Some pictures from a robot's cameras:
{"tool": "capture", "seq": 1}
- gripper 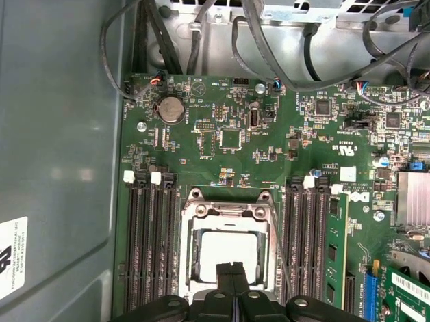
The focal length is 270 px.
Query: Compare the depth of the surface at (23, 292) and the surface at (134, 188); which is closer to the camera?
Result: The surface at (23, 292).
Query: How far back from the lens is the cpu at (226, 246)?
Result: About 20.8 centimetres.
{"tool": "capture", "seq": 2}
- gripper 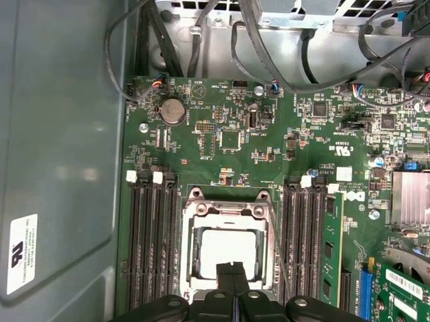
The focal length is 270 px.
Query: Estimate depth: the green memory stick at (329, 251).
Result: About 20.4 centimetres.
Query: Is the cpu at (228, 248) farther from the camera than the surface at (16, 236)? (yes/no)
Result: Yes.
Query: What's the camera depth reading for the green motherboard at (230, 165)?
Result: About 22.6 centimetres.
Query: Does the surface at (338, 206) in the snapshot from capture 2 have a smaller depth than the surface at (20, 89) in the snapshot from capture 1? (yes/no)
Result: No.
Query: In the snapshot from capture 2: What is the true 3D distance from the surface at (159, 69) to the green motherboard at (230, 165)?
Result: About 10.7 centimetres.
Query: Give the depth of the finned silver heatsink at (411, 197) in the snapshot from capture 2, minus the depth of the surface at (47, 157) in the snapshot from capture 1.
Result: 8.3 centimetres.
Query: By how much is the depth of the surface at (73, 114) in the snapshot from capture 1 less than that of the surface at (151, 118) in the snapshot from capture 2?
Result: 7.4 centimetres.
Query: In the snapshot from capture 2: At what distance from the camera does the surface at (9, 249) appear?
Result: About 10.7 centimetres.
